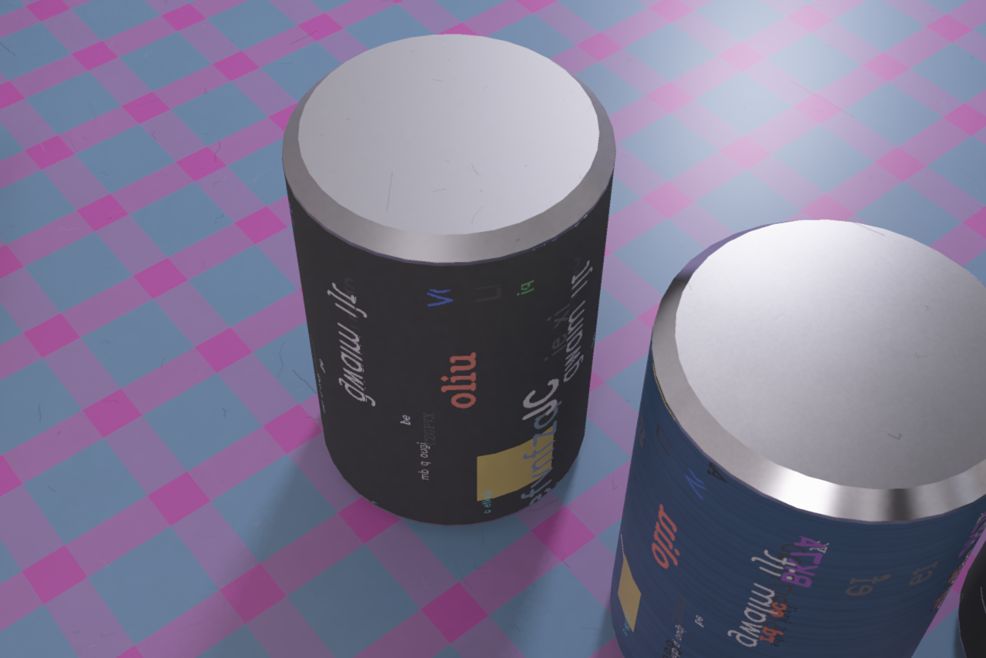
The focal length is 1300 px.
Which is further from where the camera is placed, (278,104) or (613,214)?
(278,104)

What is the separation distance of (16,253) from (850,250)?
0.876 feet

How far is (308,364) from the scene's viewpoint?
15.11 inches

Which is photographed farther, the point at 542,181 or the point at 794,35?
the point at 794,35

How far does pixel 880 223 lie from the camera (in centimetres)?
42.4

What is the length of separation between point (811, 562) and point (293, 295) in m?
0.208

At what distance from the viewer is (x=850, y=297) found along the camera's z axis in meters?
0.256

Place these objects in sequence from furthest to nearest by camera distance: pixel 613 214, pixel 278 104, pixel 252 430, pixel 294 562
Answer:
pixel 278 104, pixel 613 214, pixel 252 430, pixel 294 562

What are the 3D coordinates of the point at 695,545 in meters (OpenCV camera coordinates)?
(0.040, 0.043, 0.257)

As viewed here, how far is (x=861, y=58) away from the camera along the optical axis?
0.479m

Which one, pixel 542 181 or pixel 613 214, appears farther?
pixel 613 214

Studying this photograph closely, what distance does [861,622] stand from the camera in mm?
257

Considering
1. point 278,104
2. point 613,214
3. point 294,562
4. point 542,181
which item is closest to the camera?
point 542,181

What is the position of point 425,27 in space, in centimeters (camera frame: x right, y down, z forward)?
(-2.5, -11.3, 48.8)

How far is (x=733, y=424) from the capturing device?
235 mm

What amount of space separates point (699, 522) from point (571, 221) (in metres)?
0.068

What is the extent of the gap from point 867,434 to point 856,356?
0.018 meters

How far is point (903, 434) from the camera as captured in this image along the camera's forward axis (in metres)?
0.234

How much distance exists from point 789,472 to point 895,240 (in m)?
0.064

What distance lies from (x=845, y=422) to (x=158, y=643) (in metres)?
0.183

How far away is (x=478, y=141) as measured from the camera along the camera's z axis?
0.930 ft

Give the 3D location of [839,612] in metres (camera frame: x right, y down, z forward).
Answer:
(0.067, 0.055, 0.252)

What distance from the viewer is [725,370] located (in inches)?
9.58
